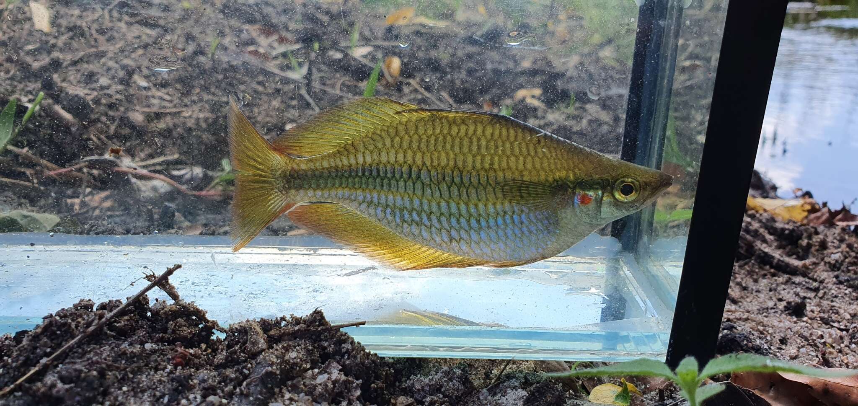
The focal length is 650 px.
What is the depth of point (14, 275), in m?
0.202
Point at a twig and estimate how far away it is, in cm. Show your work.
Location: (166, 181)
Endpoints: (111, 168), (221, 196)
Apparent size = √((221 − 111)² + (196 − 168)²) = 114 px
Physical size ≈ 3.6 cm
Distance from the camera = focal length × physical size / apparent size = 650 × 3.6 / 114 = 20.5 cm
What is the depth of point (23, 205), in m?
0.210
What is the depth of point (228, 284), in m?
0.198
